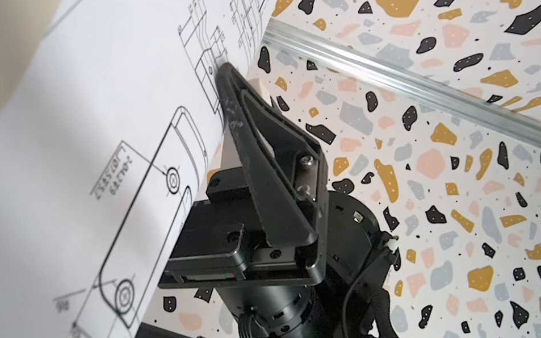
Q: I need the actual distance from the drawing sheet located at (x=109, y=103) to the point at (x=373, y=108), not the on-screen one.
a: 456 mm b: 738 mm
A: b
Q: How far off is the point at (x=105, y=143) from whoever took this picture?
a: 143 mm b: 89 mm
A: b
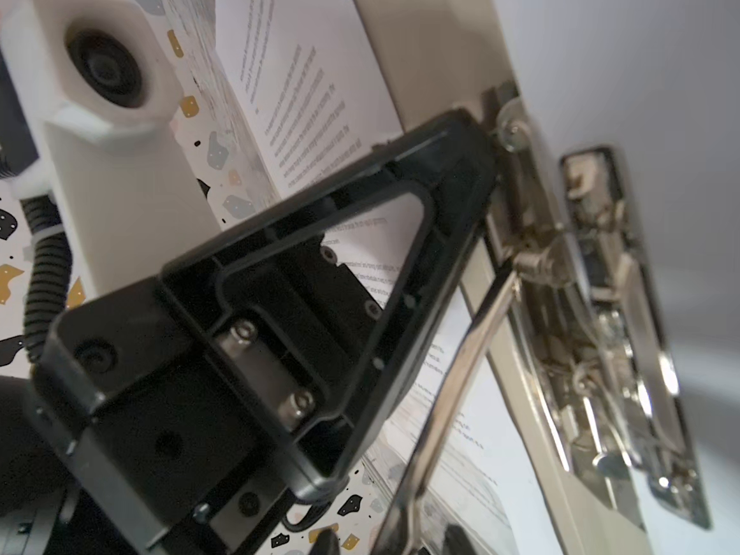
Q: I need the actual distance from the point at (x=551, y=476) to the point at (x=159, y=303), not the on-screen one.
a: 250 mm b: 121 mm
A: b
Q: How far off is the point at (x=124, y=415) from whoever took this picture?
a: 95 mm b: 457 mm c: 999 mm d: 209 mm
A: a
